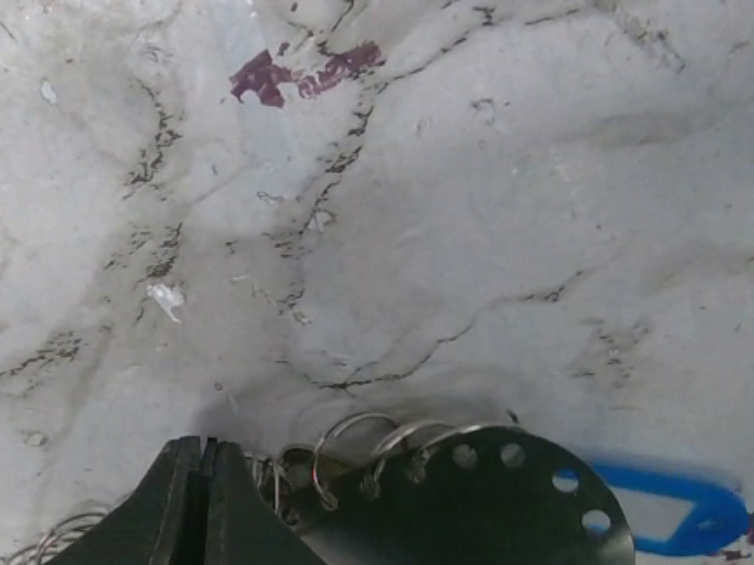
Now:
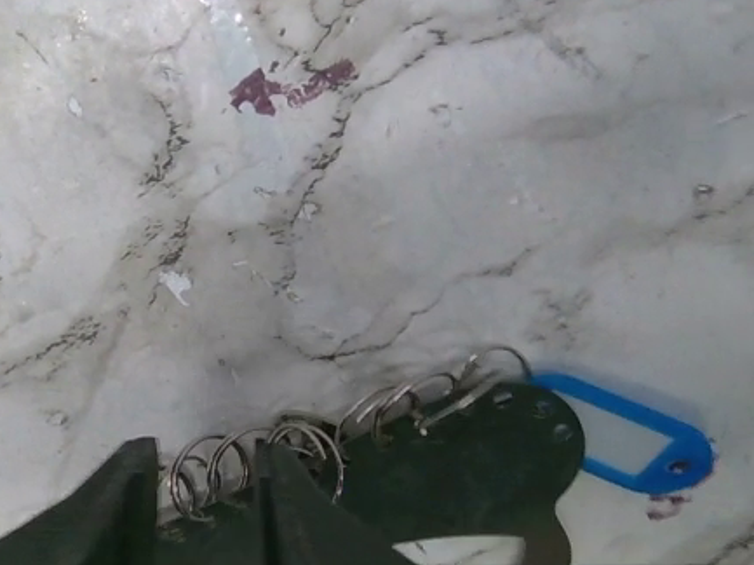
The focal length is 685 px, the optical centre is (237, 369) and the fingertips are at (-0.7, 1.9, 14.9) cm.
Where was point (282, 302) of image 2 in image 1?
[288, 323]
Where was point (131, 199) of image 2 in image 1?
[114, 201]
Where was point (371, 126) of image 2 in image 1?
[398, 123]
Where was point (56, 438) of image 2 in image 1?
[35, 460]
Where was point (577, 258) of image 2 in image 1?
[638, 285]
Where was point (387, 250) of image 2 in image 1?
[412, 268]
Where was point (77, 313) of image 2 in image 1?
[55, 326]
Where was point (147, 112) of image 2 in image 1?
[132, 100]
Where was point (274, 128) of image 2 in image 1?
[282, 122]
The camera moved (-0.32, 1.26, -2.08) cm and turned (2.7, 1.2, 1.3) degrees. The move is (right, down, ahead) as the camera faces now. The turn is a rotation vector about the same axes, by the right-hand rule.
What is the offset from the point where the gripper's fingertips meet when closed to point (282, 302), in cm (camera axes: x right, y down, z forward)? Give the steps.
In image 1: (288, 323)
Lens distortion: small
With the camera's turn undone = (288, 323) rotated by (-2.7, -1.2, -1.3) degrees = (273, 354)
Parallax in y = 354 - 302 = 52 px
Pixels from centre = 354 - 369 = -15 px
Depth = (focal length * move down - pixels from centre * move ahead) / parallax = (685 * 1.26 - (-15) * (-2.08)) / 52 = (863.1 - 31.2) / 52 = 831.9 / 52 = 16.0 cm
Right of the camera = (x - centre x) * depth / focal length = (282 - 237) * 16.0 / 685 = 1.1 cm
Down from the camera = (y - centre y) * depth / focal length = (302 - 369) * 16.0 / 685 = -1.6 cm
From the fingertips = (right, down, depth) - fingertips = (1.1, -1.6, 16.0) - (-0.7, 1.9, 14.9) = (1.8, -3.5, 1.1) cm
Is that point where the fingertips would close? no
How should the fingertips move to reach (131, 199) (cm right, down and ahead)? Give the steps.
In image 1: (114, 201)
Lens distortion: small
With the camera's turn undone = (114, 201) rotated by (-2.7, -1.2, -1.3) degrees = (97, 237)
Parallax in y = 237 - 199 = 38 px
Pixels from centre = 237 - 369 = -132 px
Depth = (focal length * move down - pixels from centre * move ahead) / parallax = (685 * 1.26 - (-132) * (-2.08)) / 38 = (863.1 - 274.56) / 38 = 588.54 / 38 = 15.5 cm
Right of the camera = (x - centre x) * depth / focal length = (131 - 237) * 15.5 / 685 = -2.4 cm
Down from the camera = (y - centre y) * depth / focal length = (199 - 369) * 15.5 / 685 = -3.8 cm
From the fingertips = (right, down, depth) - fingertips = (-2.4, -3.8, 15.5) - (-0.7, 1.9, 14.9) = (-1.7, -5.7, 0.6) cm
Is that point where the fingertips would close? no
